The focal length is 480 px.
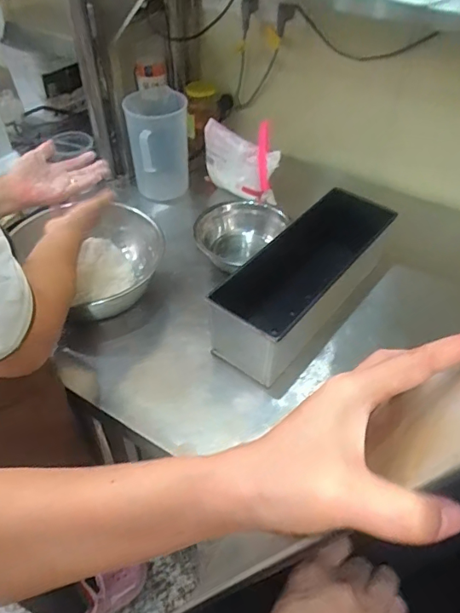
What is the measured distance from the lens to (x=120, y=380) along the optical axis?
2.539 ft

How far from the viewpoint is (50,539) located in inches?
10.03

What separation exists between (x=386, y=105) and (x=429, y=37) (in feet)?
0.516

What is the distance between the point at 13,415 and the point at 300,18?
928 millimetres

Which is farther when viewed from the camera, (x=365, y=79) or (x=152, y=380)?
(x=365, y=79)

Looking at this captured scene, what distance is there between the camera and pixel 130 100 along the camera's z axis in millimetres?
1079

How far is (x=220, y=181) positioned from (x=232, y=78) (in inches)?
11.17

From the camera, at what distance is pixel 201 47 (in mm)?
1079

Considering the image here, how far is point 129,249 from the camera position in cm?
92.2

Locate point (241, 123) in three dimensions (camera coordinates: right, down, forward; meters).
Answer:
(0.029, -0.461, 1.206)

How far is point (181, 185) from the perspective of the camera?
109.6 cm

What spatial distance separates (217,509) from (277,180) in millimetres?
1117

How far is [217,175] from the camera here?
1087mm

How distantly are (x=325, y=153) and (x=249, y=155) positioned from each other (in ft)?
0.890

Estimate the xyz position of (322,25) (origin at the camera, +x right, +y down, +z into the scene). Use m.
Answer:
(0.190, -0.577, 0.980)

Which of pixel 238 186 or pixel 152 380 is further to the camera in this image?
pixel 238 186

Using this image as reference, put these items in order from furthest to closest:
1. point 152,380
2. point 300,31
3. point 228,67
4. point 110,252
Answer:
point 228,67 > point 300,31 > point 110,252 > point 152,380

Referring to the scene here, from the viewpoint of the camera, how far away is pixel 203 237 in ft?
3.204

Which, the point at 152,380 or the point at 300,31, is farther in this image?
the point at 300,31

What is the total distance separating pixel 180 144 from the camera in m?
1.026

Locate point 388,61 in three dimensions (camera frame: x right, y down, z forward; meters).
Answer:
(0.337, -0.522, 1.018)

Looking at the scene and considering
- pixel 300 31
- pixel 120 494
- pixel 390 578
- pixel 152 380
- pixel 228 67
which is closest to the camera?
pixel 120 494

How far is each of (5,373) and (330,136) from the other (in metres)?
0.957
